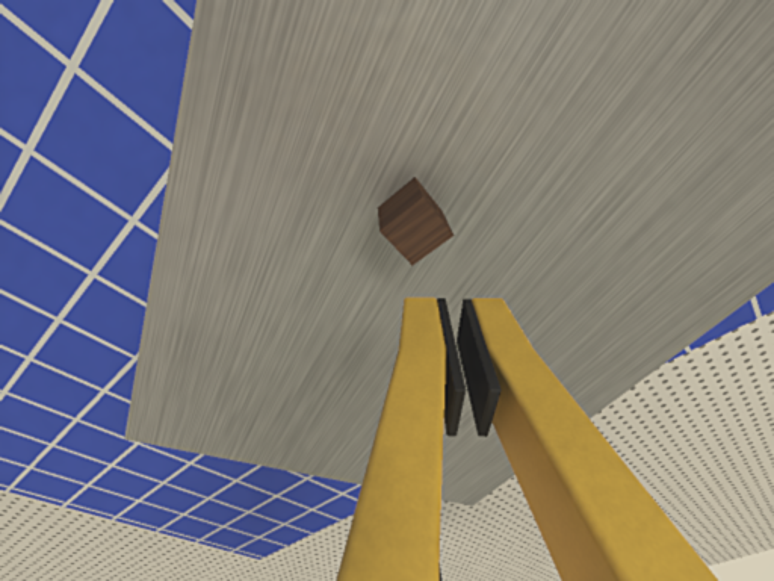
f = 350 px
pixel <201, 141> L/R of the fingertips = left
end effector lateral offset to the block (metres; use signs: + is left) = 0.009
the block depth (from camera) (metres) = 0.139
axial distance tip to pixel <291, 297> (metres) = 0.070
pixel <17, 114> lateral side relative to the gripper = left
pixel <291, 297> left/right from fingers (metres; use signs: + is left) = 0.072
